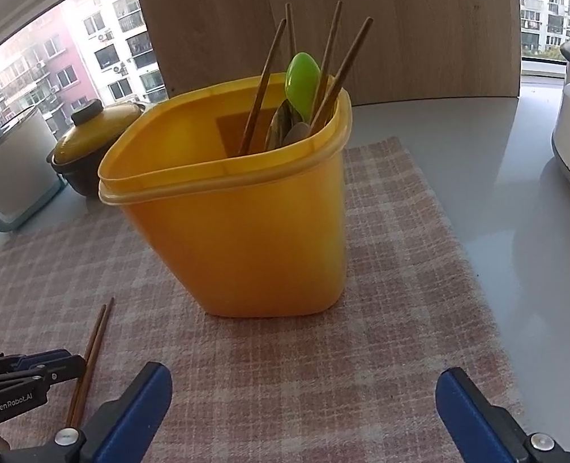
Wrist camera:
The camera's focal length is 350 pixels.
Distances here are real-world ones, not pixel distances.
How far is the spot at [479, 20] to the spot at [465, 306]?
=> 17.3 in
Between the spot at [479, 20] and the spot at [458, 301], which is further from where the shot was taken?
=> the spot at [479, 20]
Could you check if the spot at [375, 206] is closer to the camera than 20 in? (yes/no)
=> yes
Could you estimate how far the spot at [61, 350] is from the camera?
=> 9.6 in
